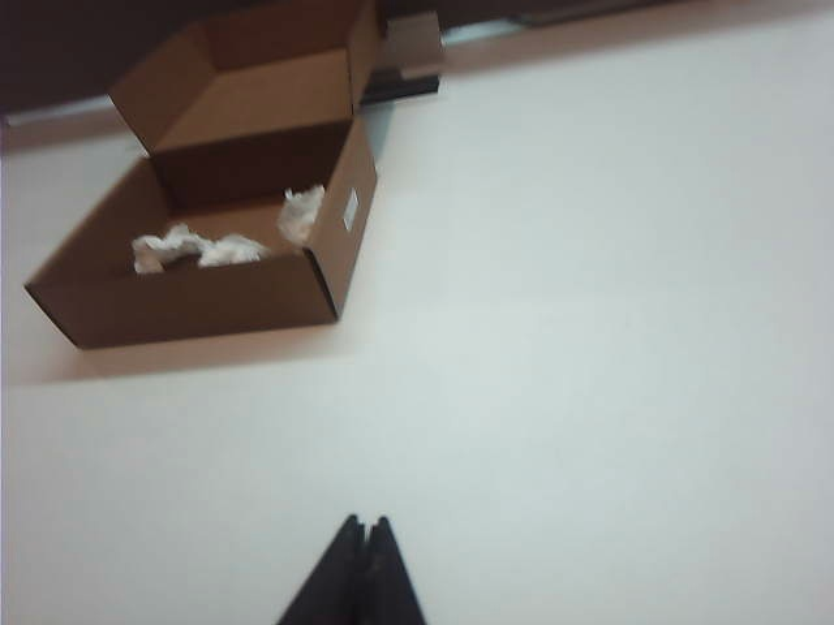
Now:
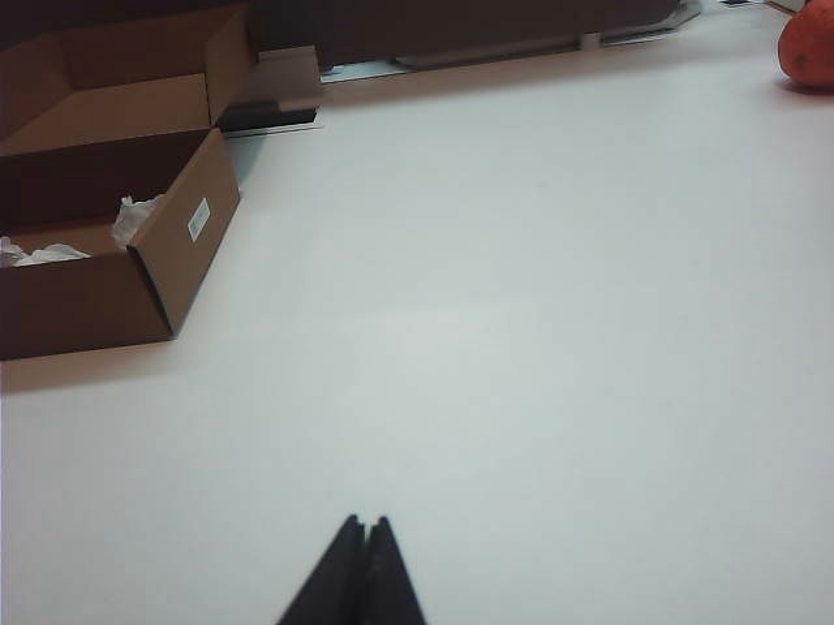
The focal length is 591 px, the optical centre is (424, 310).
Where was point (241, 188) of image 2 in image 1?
[378, 167]
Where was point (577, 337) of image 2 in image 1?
[717, 333]
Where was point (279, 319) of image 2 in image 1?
[427, 306]
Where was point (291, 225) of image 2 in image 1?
[428, 208]
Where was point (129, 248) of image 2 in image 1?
[305, 249]
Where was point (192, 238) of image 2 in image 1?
[347, 229]
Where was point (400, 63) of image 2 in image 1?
[518, 20]
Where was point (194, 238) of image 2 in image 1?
[349, 229]
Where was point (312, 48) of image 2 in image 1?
[434, 15]
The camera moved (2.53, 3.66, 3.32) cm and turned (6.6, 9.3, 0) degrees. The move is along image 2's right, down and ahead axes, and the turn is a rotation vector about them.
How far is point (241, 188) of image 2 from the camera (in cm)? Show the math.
In image 1: (378, 167)
Lens distortion: small
Without the rotation = (378, 167) rotated by (-6.6, -9.3, 0) degrees = (281, 235)
Parallax in y = 235 − 188 = 47 px
Pixels from centre = 235 − 310 = -75 px
Depth = (focal length × move down − pixels from centre × move ahead) ÷ parallax = (591 × 3.66 − (-75) × 3.32) ÷ 47 = (2163.06 − (-249)) ÷ 47 = 2412.06 ÷ 47 = 51.3 cm
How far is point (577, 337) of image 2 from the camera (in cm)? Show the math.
In image 1: (717, 333)
Lens distortion: small
Without the rotation = (717, 333) rotated by (-6.6, -9.3, 0) degrees = (608, 398)
Parallax in y = 398 − 337 = 61 px
Pixels from centre = 398 − 310 = 88 px
Depth = (focal length × move down − pixels from centre × move ahead) ÷ parallax = (591 × 3.66 − 88 × 3.32) ÷ 61 = (2163.06 − 292.16) ÷ 61 = 1870.9 ÷ 61 = 30.7 cm
